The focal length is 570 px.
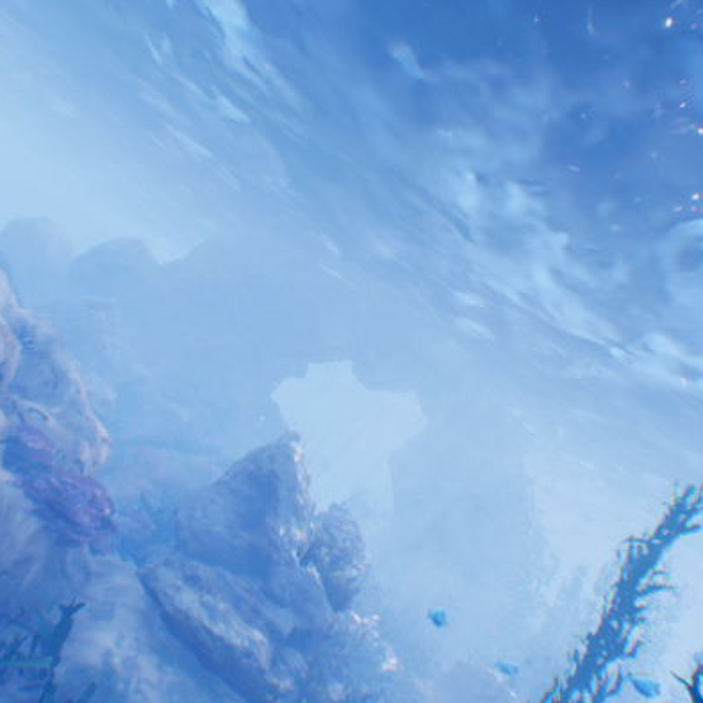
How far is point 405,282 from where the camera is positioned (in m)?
25.5

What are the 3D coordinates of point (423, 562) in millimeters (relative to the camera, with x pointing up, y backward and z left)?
(-11838, -33926, -3930)

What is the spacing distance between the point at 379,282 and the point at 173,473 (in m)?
13.0

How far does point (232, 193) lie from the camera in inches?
1093

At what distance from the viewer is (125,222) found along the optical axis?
58461 millimetres

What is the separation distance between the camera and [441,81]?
474 inches

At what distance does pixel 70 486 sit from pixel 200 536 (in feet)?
13.0

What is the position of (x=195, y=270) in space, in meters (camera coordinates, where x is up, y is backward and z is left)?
(4.34, -29.23, 8.29)

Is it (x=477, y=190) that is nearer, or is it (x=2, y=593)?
(x=2, y=593)

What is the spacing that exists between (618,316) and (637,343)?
1545 millimetres

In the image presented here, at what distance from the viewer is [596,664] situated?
376 inches

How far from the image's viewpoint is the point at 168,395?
27.0 m

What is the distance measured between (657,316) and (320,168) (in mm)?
11308

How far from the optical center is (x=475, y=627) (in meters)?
30.8

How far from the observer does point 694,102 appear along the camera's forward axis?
30.8 ft

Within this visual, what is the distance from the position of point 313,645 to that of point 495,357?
18736 mm

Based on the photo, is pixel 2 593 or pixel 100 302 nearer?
pixel 2 593

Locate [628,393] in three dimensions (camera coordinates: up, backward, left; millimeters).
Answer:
(-1474, -22786, -10426)

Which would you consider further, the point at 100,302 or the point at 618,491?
the point at 618,491

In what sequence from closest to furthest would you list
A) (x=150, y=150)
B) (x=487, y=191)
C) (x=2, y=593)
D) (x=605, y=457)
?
(x=2, y=593) < (x=487, y=191) < (x=150, y=150) < (x=605, y=457)

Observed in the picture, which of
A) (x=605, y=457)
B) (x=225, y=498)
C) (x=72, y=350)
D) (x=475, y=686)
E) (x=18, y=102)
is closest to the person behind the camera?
(x=225, y=498)

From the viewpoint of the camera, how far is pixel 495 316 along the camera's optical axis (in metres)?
23.2

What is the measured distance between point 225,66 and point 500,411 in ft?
85.5
